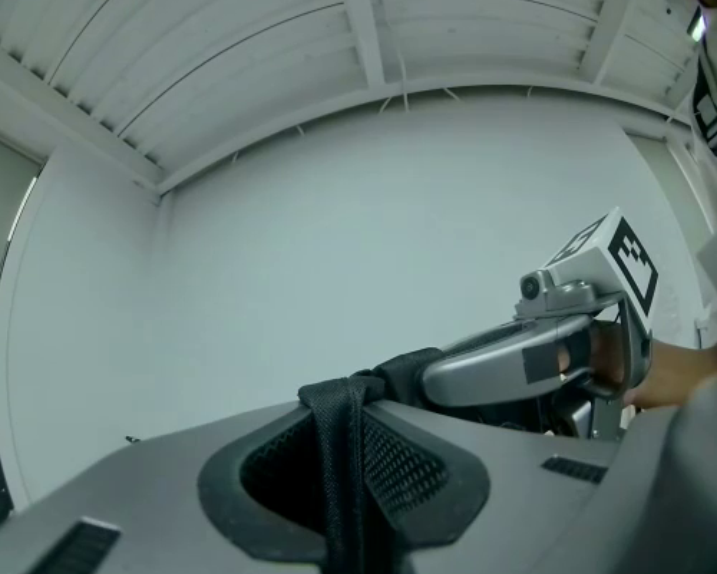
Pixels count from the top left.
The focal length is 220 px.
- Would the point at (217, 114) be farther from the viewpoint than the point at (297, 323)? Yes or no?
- Yes
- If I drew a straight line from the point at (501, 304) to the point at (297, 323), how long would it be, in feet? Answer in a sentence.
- The point at (501, 304) and the point at (297, 323) sit about 3.4 ft from each other.
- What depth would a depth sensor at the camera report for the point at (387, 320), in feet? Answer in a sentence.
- The range from the camera to the point at (387, 320) is 3.4 ft.
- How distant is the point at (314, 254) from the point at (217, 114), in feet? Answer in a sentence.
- The point at (217, 114) and the point at (314, 254) are 5.0 ft apart.
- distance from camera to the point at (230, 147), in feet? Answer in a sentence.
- The depth of the point at (230, 147) is 4.7 ft.
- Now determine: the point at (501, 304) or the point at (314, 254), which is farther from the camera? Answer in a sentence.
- Measured from the camera, the farther of the point at (501, 304) and the point at (314, 254) is the point at (314, 254).
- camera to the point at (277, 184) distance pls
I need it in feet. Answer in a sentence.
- The estimated depth of the point at (277, 184) from the camera is 4.7 ft.
